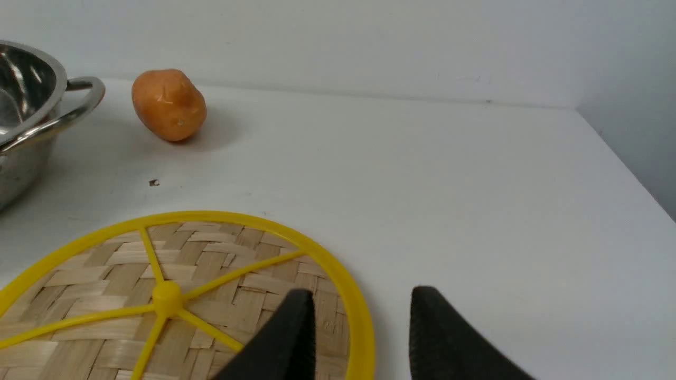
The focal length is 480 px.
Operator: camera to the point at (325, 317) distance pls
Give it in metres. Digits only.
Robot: 0.275
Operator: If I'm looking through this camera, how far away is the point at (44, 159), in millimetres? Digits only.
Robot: 359
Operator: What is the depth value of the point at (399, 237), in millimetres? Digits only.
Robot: 364
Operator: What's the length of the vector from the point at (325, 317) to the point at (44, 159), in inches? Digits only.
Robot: 9.8
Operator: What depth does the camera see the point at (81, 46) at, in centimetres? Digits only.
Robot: 55.2
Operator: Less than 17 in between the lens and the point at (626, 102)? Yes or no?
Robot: No.
